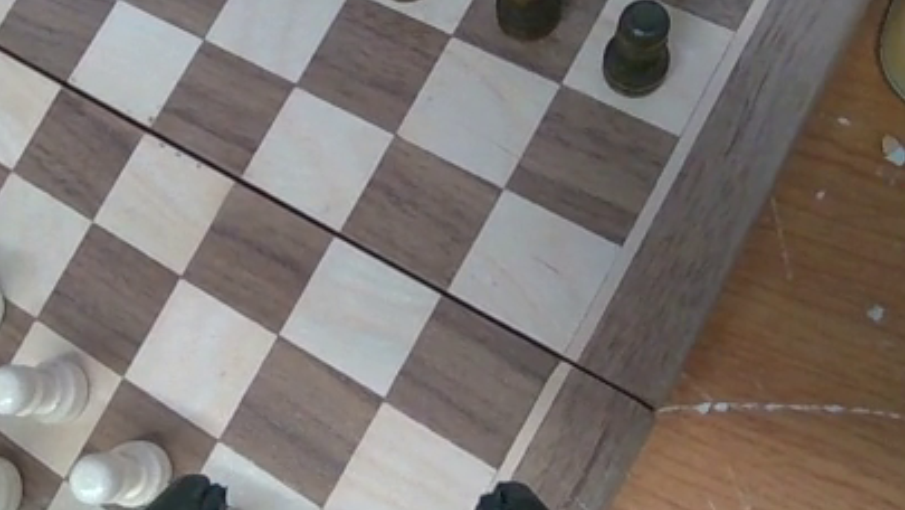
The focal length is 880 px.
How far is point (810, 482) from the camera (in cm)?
20.6
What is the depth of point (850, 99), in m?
0.22
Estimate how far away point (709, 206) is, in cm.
20.0
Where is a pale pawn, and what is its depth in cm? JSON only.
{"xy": [130, 475], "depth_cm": 20.1}
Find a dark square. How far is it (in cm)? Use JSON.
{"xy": [593, 162], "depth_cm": 20.8}
